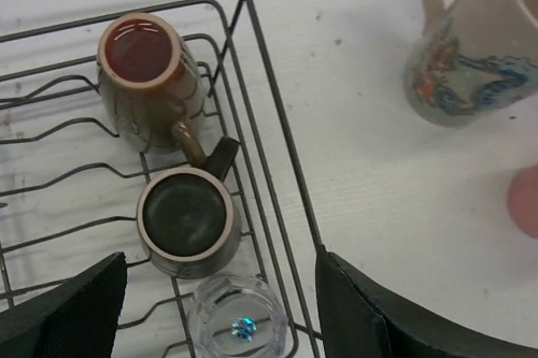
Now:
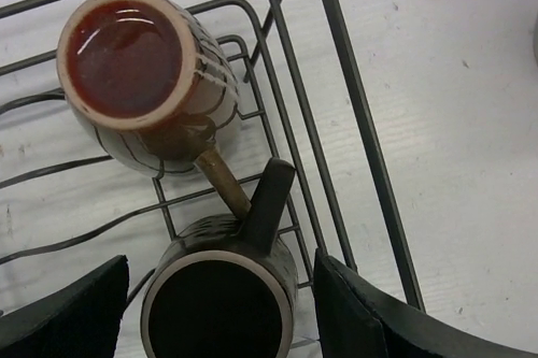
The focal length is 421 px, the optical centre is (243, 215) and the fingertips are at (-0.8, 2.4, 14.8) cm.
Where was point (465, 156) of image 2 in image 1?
[360, 154]
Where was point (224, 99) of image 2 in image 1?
[195, 92]
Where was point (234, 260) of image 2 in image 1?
[198, 174]
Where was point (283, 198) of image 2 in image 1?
[231, 154]
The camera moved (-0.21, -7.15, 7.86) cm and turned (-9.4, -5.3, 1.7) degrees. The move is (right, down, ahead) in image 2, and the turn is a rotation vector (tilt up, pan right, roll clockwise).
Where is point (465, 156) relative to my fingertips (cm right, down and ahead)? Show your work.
Match in image 1: (360, 154)
Lens distortion: small
Without the rotation = (360, 154) rotated by (9.4, 5.3, -1.7) degrees = (406, 74)
Disparity in y = 74 - 156 = -82 px
Pixels from centre = 74 - 215 = -141 px
Depth = (focal length · move down - pixels from centre · move ahead) / disparity = (421 · (-7.15) - (-141) · 7.86) / (-82) = (-3010.15 - (-1108.26)) / (-82) = -1901.89 / (-82) = 23.2 cm
Right of the camera ≈ 12.4 cm
Down from the camera ≈ -3.3 cm
From the fingertips = (right, down, depth) - fingertips = (12.4, -3.3, 23.2) - (-0.8, 2.4, 14.8) = (13.2, -5.7, 8.4) cm
Would closing now pinch that exact spot? no
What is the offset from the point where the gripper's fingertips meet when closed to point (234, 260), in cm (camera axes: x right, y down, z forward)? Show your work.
Match in image 1: (198, 174)
Lens distortion: small
Without the rotation = (198, 174) rotated by (9.4, 5.3, -1.7) degrees = (234, 104)
Disparity in y = 104 - 260 = -156 px
Pixels from centre = 104 - 215 = -111 px
Depth = (focal length · move down - pixels from centre · move ahead) / disparity = (421 · (-7.15) - (-111) · 7.86) / (-156) = (-3010.15 - (-872.46)) / (-156) = -2137.69 / (-156) = 13.7 cm
Right of the camera = (x - centre x) · depth / focal length = (234 - 243) · 13.7 / 421 = -0.3 cm
Down from the camera = (y - centre y) · depth / focal length = (260 - 215) · 13.7 / 421 = 1.5 cm
From the fingertips = (right, down, depth) - fingertips = (-0.3, 1.5, 13.7) - (-0.8, 2.4, 14.8) = (0.5, -0.9, -1.1) cm
Would closing now pinch that exact spot? maybe
